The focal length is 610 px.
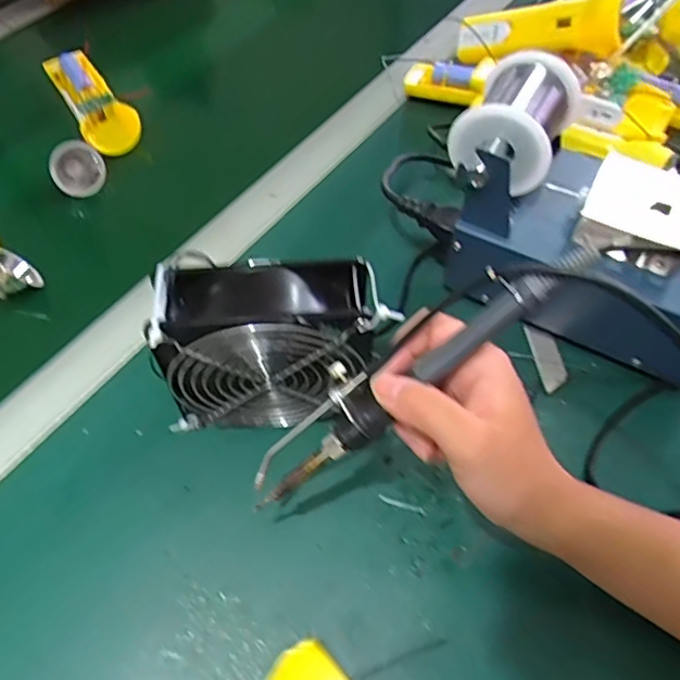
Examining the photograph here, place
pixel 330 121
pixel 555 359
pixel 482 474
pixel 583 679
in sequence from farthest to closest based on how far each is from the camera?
pixel 330 121 > pixel 555 359 > pixel 583 679 > pixel 482 474

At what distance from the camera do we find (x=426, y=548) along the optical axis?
1.197 feet

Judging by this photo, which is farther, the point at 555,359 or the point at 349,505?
the point at 555,359

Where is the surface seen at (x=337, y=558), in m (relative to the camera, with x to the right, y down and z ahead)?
(-0.002, 0.130, 0.361)

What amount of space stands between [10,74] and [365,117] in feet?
1.625

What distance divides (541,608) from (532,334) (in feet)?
0.607

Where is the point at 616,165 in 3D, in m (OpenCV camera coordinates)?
(0.189, -0.120, 0.419)

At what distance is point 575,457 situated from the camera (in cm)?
40.7

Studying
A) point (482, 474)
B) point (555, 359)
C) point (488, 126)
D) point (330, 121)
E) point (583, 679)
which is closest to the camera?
point (482, 474)

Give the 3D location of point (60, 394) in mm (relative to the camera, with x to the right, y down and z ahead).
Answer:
(-191, 37, 407)

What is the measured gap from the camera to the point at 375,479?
1.272 feet

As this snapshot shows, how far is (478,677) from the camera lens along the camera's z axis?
328 millimetres

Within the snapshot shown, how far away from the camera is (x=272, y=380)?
356 mm

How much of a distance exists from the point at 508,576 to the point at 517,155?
0.835ft

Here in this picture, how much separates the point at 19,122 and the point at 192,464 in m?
0.613

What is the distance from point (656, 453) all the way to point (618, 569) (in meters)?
0.117

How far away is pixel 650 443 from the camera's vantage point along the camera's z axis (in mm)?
397

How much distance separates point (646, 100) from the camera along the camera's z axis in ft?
1.688

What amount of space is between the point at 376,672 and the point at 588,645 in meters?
0.115

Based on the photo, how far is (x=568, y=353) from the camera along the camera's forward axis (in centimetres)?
43.3

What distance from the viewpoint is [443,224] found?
1.402 ft

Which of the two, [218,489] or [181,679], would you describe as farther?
[218,489]

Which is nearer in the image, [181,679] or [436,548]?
[181,679]
